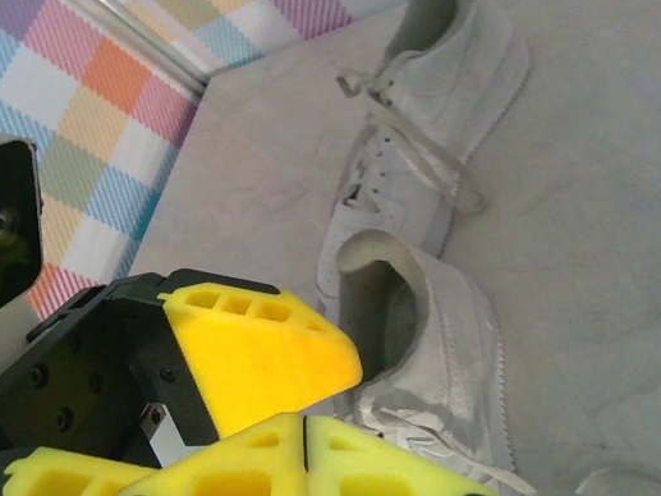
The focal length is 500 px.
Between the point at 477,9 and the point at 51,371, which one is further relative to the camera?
the point at 477,9

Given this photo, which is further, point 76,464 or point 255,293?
point 255,293

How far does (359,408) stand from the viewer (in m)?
0.27

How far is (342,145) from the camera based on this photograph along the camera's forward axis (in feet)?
1.76

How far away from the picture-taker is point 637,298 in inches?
12.11

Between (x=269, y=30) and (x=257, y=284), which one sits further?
(x=269, y=30)

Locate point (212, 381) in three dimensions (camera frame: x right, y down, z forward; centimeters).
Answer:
(-3.9, 4.4, 16.4)

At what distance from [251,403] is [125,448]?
0.142 ft

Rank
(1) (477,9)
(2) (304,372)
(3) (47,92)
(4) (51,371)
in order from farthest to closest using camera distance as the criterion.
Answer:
1. (3) (47,92)
2. (1) (477,9)
3. (2) (304,372)
4. (4) (51,371)

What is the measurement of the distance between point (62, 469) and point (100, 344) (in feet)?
0.21

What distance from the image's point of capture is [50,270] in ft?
2.29

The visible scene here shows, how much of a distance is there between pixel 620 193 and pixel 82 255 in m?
0.69

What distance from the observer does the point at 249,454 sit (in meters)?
0.07

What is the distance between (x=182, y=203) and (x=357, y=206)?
0.40 meters

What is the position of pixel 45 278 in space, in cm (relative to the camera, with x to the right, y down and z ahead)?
(-40.9, 4.3, 69.1)

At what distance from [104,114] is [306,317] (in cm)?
72.3

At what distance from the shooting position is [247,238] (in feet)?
1.89

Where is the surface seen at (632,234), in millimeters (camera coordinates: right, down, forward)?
(188, -8, 324)

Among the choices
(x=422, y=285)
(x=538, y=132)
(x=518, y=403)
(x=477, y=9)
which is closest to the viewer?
(x=422, y=285)

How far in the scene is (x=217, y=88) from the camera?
78.9cm

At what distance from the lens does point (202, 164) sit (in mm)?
717

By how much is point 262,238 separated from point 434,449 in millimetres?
330

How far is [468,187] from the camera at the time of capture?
0.40 meters
